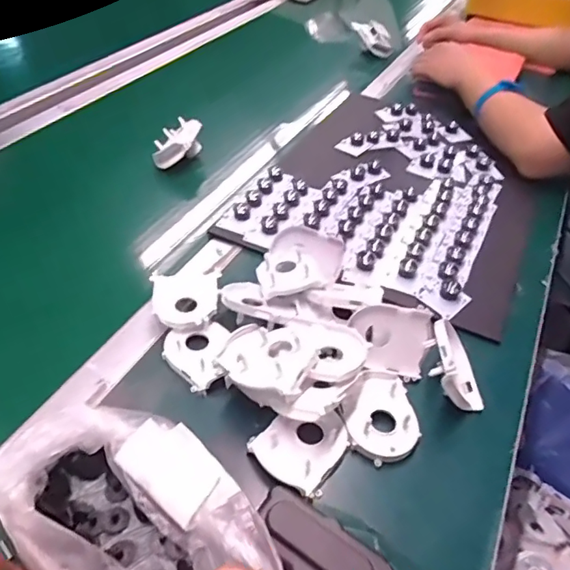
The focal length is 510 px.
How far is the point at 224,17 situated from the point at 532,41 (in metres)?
0.684

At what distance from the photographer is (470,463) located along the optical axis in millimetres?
447

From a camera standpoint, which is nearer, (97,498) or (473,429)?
(97,498)

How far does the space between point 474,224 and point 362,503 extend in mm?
383

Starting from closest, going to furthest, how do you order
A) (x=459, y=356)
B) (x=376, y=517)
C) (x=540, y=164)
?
(x=376, y=517), (x=459, y=356), (x=540, y=164)

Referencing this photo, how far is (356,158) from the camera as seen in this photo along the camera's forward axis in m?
0.775

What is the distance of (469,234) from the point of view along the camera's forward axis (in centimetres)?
62.9

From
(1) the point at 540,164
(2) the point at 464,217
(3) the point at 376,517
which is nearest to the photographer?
(3) the point at 376,517

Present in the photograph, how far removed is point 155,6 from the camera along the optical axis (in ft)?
6.723

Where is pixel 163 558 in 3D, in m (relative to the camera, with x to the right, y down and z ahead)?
(-0.089, 0.201, 0.372)

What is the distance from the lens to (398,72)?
0.960 metres

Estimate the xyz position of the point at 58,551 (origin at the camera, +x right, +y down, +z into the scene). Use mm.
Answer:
(-146, 172, 327)

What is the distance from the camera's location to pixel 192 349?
0.503 metres

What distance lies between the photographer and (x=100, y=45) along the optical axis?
2100 mm

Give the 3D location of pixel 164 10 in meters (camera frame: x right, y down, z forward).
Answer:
(-0.490, -1.113, 2.060)

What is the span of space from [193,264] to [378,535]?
1.177 feet

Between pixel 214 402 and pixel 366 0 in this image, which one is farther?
pixel 366 0

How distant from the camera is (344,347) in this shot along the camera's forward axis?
475 millimetres

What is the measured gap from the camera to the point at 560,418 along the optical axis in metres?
0.723

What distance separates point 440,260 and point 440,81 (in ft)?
1.441

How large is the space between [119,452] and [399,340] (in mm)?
274

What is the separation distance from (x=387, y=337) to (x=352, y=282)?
0.297 ft

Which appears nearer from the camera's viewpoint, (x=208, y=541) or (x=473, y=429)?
(x=208, y=541)
